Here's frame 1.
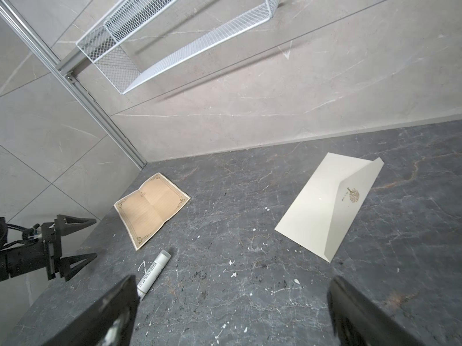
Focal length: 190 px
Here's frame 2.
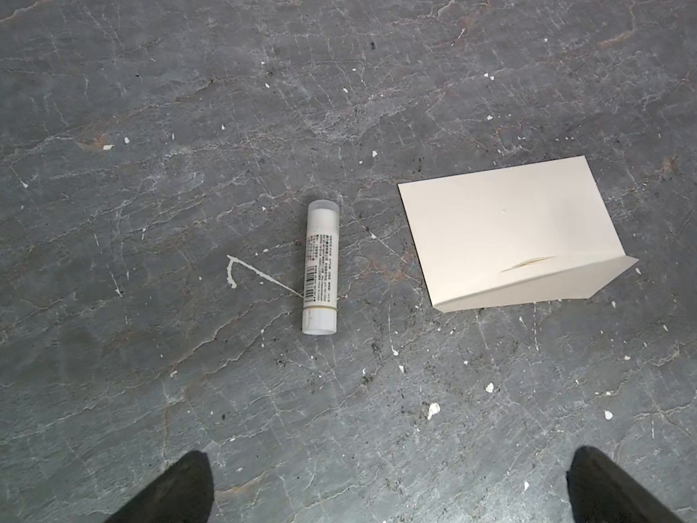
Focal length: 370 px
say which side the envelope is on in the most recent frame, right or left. right
